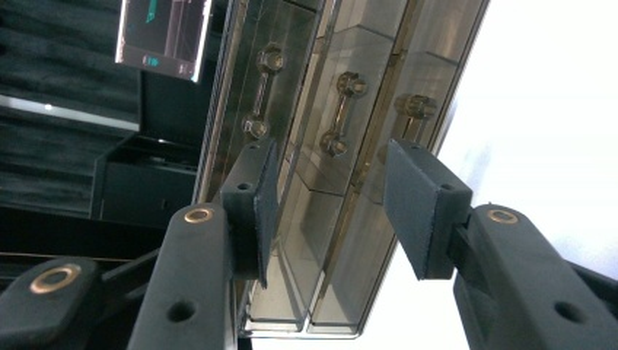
### Please identify which of the spot at 370,308 and the handle at 340,113 is nearest the camera.
The handle at 340,113.

### What's the depth to the spot at 292,172?
Roughly 14 centimetres.

### Which is at a greater distance from the camera, the spot at 196,16 or the spot at 369,72?
The spot at 196,16.

### Please tell me whether the spot at 521,226 or the spot at 32,92 is farther from the camera.
The spot at 32,92.

### How far from the camera would you say the spot at 10,229 is?
Roughly 103 centimetres.

